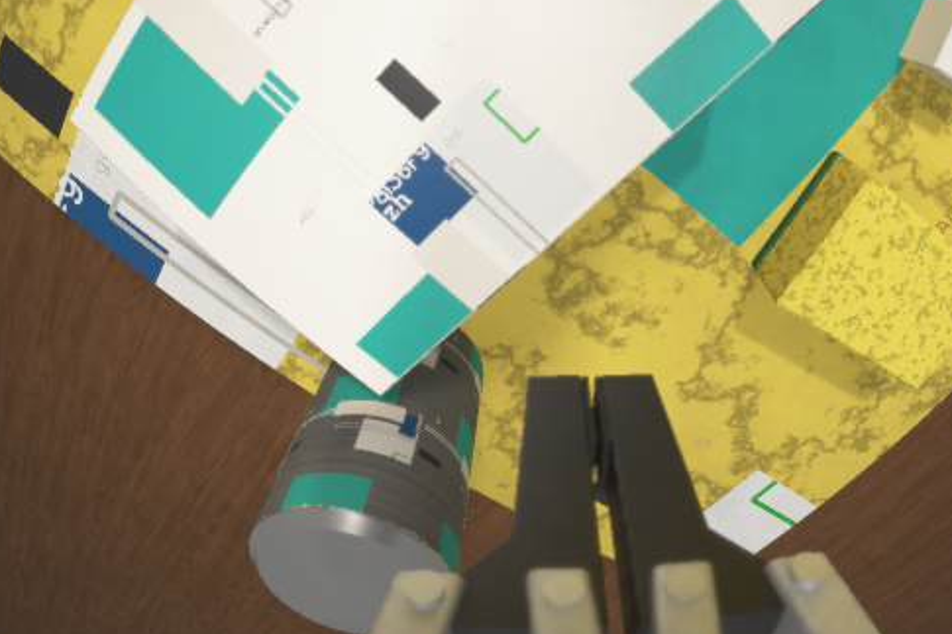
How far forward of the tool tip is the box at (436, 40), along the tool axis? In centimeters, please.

approx. 5.9cm

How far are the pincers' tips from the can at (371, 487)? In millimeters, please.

approx. 93mm

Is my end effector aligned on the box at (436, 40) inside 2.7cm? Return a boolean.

false

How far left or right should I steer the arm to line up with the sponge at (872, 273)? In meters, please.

right: 0.119m

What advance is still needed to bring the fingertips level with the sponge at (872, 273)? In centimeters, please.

approx. 10.6cm

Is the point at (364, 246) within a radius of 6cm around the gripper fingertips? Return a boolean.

false

